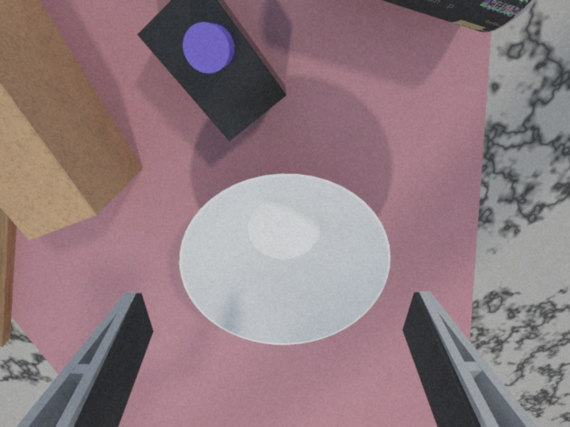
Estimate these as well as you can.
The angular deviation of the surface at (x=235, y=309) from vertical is 35 degrees.
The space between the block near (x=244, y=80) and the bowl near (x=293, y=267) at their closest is 2.7 cm.
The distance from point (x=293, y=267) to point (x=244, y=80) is 16.7 cm.
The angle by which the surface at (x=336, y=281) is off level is 54 degrees.
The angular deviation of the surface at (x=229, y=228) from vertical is 36 degrees.
